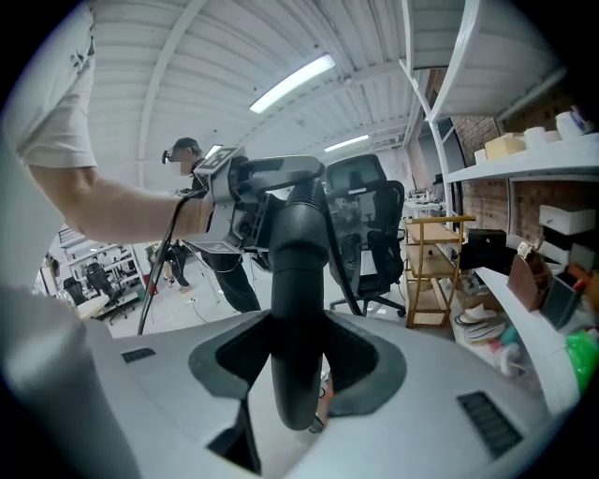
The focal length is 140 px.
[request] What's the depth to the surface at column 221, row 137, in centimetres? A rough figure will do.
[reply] It's about 232 centimetres away.
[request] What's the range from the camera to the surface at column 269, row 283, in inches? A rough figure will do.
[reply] 84 inches.
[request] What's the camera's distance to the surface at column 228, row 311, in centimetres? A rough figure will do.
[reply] Approximately 155 centimetres.
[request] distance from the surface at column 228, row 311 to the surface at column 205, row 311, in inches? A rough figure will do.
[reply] The distance is about 16 inches.
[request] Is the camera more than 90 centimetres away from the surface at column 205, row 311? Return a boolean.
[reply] true
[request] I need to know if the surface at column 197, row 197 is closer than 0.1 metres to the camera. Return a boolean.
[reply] false
